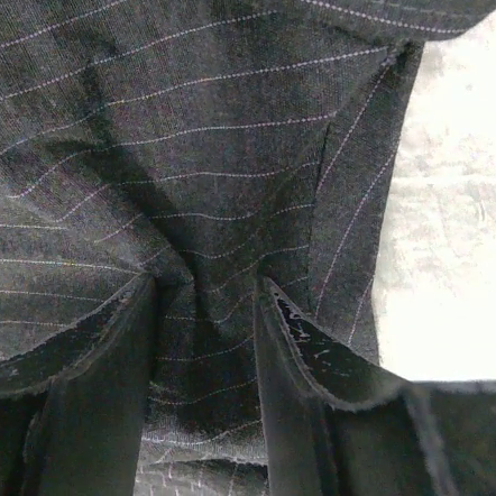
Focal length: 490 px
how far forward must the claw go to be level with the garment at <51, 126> 2.1 cm.
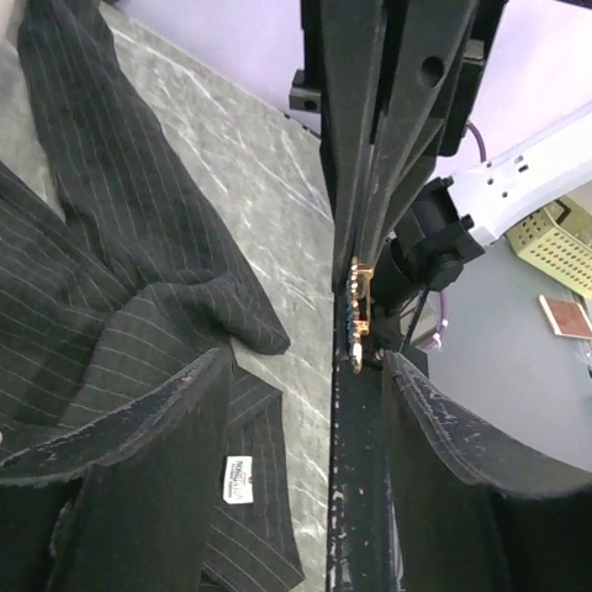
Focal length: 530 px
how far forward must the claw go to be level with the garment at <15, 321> 10.4 cm.
